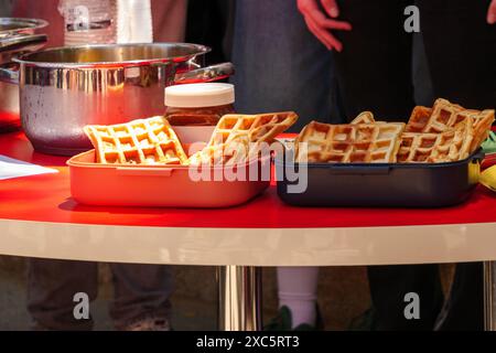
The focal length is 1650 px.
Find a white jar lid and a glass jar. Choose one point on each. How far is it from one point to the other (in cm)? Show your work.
White jar lid: at (200, 95), depth ≈ 203.7 cm
Glass jar: at (198, 104), depth ≈ 205.1 cm
Gap in the image plane ≈ 1.0 cm
Depth gap = 205.1 - 203.7 = 1.4 cm
Total distance = sqrt(gap in the image plane^2 + depth gap^2) = sqrt(1.0^2 + 1.4^2) = 1.7 cm
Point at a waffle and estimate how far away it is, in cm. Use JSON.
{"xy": [243, 137], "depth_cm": 194.8}
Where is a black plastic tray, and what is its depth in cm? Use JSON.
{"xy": [378, 183], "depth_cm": 186.9}
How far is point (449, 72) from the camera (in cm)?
269.8
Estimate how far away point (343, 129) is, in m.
1.973
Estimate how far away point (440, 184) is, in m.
1.858
